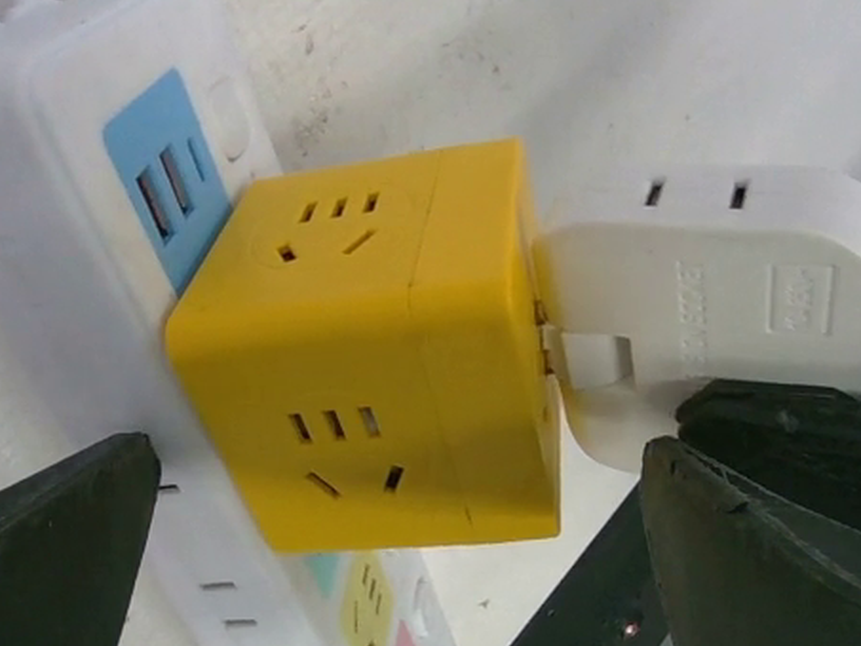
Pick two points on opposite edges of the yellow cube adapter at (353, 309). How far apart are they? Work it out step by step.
Physical span ≈ 7.4 cm
Opposite edges: (336, 167), (382, 546)
Span in pixels = √((382 - 336)² + (546 - 167)²) = 382 px
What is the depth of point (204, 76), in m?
0.16
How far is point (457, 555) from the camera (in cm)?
32.7
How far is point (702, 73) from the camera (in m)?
0.35
